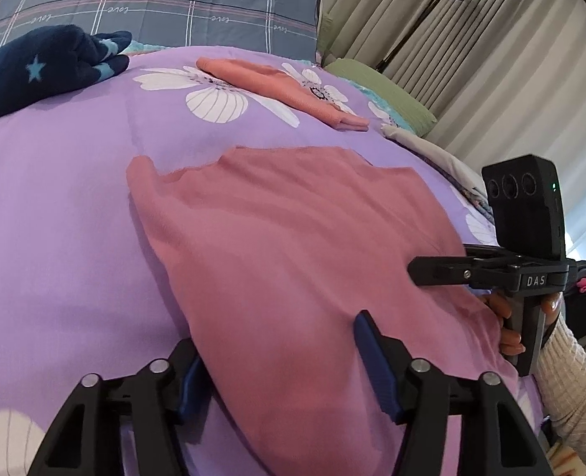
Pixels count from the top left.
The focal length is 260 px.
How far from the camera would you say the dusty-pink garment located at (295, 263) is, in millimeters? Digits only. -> 118
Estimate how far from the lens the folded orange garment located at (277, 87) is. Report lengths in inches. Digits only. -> 12.3
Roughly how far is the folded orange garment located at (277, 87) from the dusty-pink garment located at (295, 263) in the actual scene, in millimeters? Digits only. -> 293
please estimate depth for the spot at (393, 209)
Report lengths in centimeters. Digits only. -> 18.4
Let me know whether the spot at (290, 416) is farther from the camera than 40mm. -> Yes.
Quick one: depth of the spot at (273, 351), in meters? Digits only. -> 0.088
